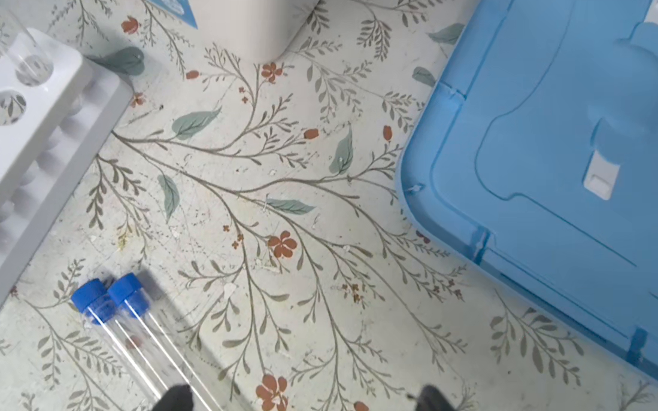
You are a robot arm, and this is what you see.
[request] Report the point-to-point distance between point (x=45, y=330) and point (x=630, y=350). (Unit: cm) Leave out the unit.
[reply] 33.3
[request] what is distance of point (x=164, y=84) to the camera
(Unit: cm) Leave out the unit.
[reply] 24.6
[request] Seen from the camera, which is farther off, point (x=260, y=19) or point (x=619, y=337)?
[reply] point (x=619, y=337)
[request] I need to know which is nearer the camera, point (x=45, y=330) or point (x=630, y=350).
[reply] point (x=45, y=330)
